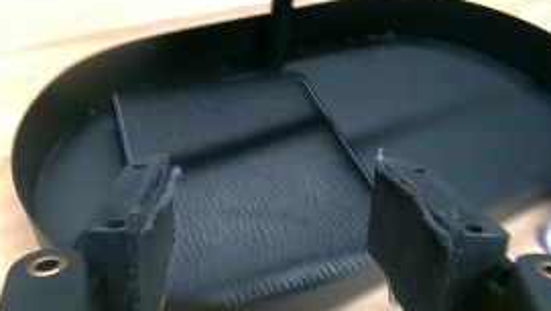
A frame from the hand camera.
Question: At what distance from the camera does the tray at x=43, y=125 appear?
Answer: Approx. 18.0 centimeters

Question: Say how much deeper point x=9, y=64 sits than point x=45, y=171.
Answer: Approx. 5.9 centimeters

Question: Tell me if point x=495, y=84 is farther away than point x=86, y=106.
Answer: Yes

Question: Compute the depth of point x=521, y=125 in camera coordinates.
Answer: Approx. 25.9 centimeters

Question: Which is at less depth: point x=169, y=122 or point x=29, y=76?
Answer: Point x=169, y=122

